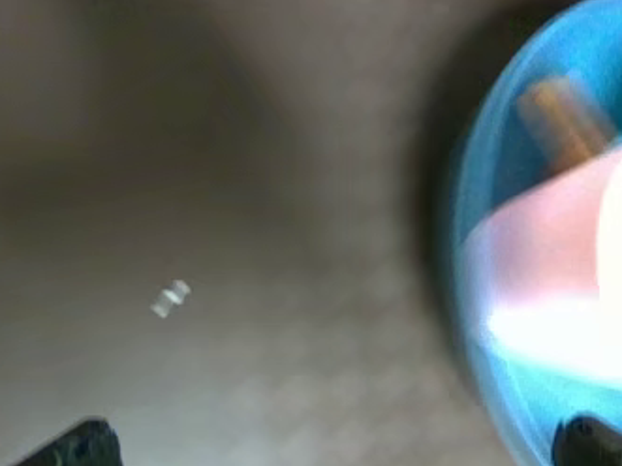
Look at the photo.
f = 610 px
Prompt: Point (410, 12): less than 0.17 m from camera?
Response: no

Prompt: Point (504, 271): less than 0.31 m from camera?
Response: yes

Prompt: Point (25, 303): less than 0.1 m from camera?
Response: no

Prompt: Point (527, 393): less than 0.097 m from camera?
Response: no

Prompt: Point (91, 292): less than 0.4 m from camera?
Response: yes

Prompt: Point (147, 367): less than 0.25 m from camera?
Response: yes

